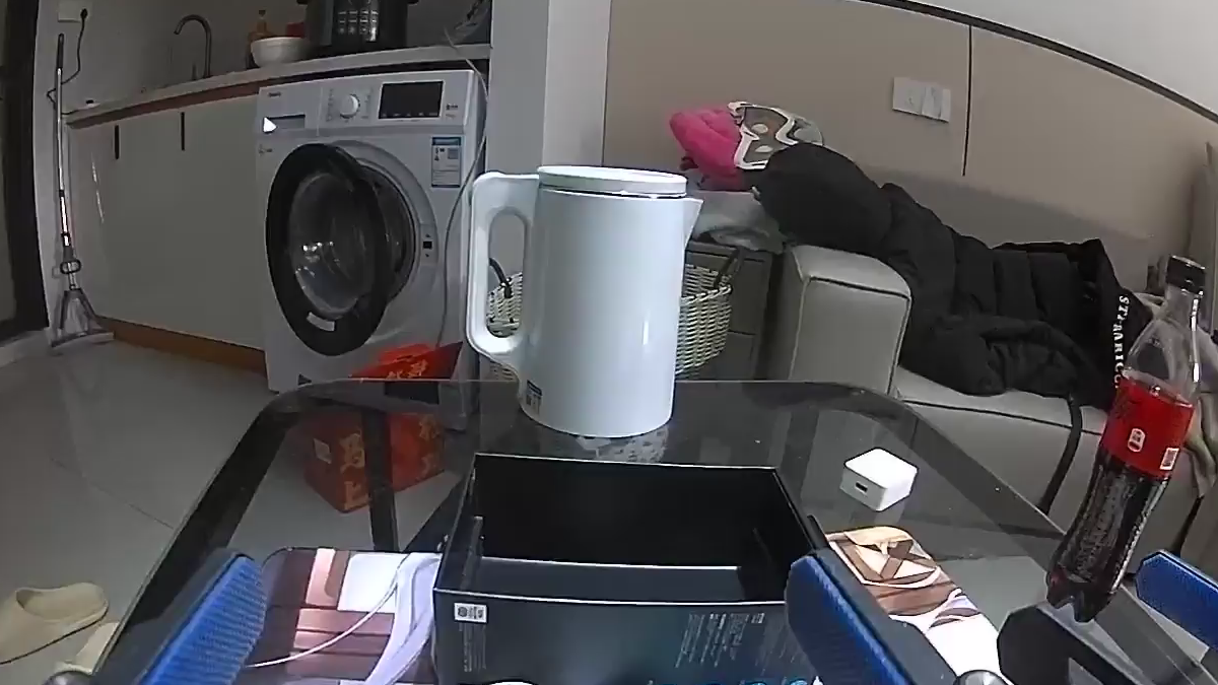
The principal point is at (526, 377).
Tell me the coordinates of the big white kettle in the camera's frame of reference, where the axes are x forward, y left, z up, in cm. 52.0, -5.3, 1.8
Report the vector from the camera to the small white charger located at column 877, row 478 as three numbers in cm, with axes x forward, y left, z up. 42.8, -27.3, -8.3
